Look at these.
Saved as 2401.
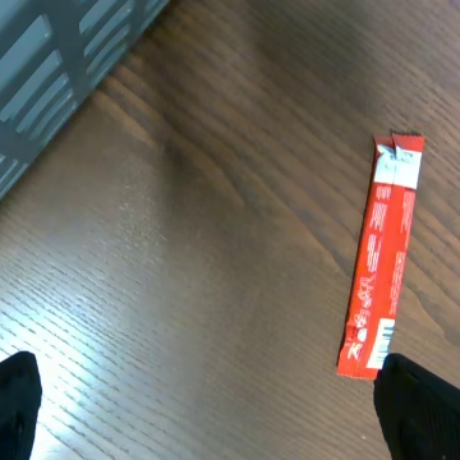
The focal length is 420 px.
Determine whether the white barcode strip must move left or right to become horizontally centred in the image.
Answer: left
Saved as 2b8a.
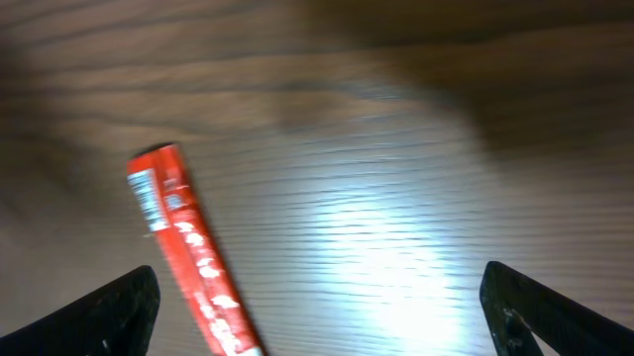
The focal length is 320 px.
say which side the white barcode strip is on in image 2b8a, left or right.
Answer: left
